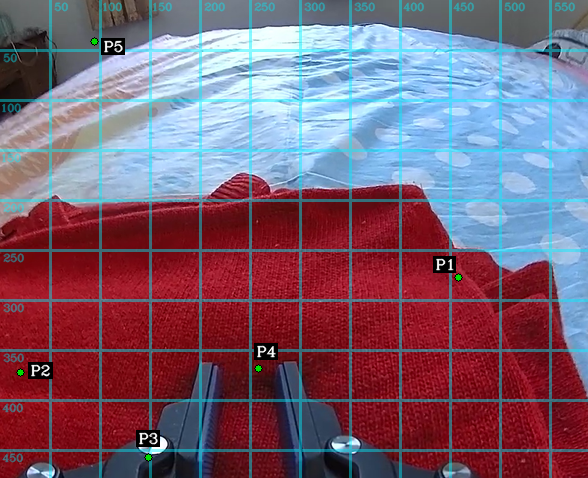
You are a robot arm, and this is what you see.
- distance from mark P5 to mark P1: 224 cm
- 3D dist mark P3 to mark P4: 6 cm
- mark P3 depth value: 6 cm
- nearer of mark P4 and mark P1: mark P4
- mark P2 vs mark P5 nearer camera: mark P2
